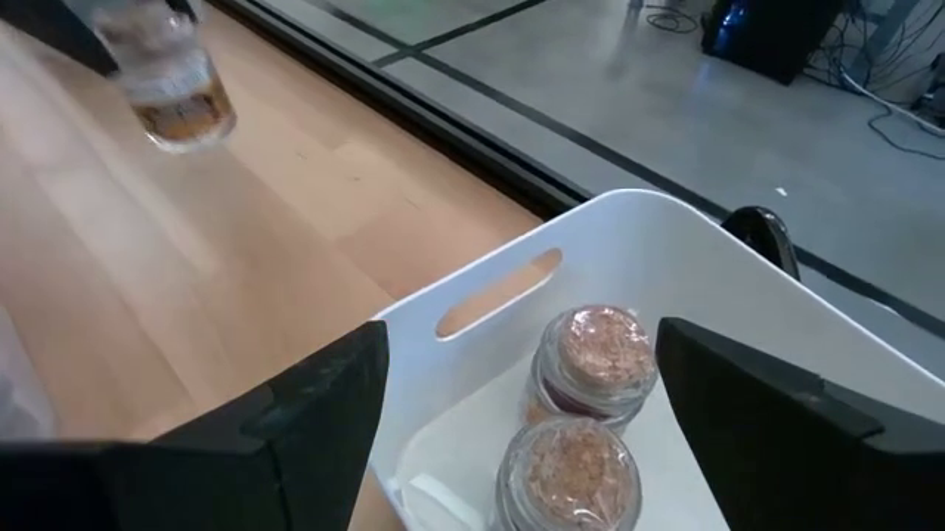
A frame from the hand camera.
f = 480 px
**Question:** If the jar at column 569, row 488 were put where the bottle at column 169, row 78 is and the bottle at column 169, row 78 where the jar at column 569, row 488 is, would the bottle at column 169, row 78 be moving away from the camera?
A) no
B) yes
**Answer:** A

**Question:** Which sideways direction, right or left, would bring the gripper nearer to the bottle at column 169, row 78 as the camera sees it?
A) right
B) left
**Answer:** B

**Question:** To shift the view from the jar at column 569, row 488 toward the bottle at column 169, row 78, should the camera pan right or left?
A) left
B) right
**Answer:** A

**Question:** Would a stick that only spans the distance from the camera to the jar at column 569, row 488 be long enough to touch the bottle at column 169, row 78 from the camera?
A) yes
B) no
**Answer:** B

